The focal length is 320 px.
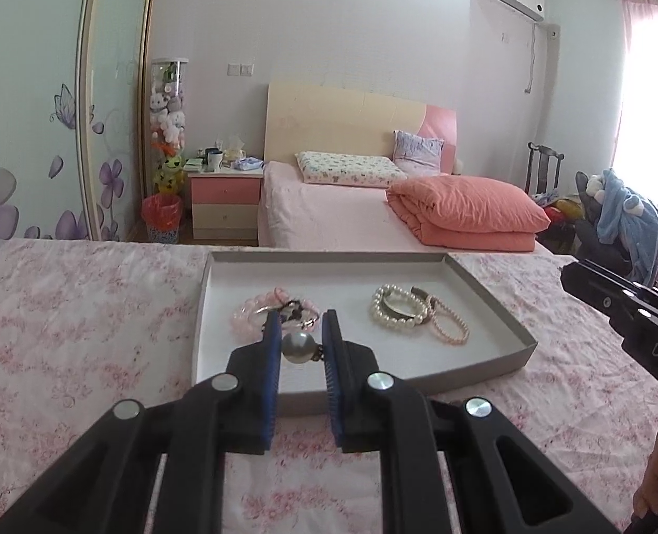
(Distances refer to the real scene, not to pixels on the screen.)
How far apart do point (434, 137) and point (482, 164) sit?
680 millimetres

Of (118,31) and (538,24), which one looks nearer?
(118,31)

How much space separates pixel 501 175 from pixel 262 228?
2.370 m

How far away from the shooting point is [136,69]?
1.499m

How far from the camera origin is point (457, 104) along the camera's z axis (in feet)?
7.455

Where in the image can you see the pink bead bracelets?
(277, 304)

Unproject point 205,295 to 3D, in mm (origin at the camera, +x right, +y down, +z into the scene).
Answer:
(-122, 30, 305)

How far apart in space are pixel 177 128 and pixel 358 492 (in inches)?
83.14

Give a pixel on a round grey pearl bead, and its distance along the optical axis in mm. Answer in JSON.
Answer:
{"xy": [298, 346], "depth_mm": 120}

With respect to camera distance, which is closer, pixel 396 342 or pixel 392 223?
pixel 396 342

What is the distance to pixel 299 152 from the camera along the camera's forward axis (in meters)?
2.109

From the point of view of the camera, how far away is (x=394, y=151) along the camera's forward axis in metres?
2.213

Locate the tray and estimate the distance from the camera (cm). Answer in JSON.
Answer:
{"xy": [443, 293], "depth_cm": 41.1}

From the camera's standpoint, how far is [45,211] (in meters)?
0.866

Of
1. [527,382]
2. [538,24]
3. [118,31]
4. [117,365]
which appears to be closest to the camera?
[117,365]

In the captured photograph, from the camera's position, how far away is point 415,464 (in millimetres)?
52

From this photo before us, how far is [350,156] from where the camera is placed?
209.1 cm

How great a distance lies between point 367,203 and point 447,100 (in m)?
1.395

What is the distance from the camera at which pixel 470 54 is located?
2.070 metres

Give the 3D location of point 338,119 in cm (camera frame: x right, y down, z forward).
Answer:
(8.1, -102.4, 208.0)
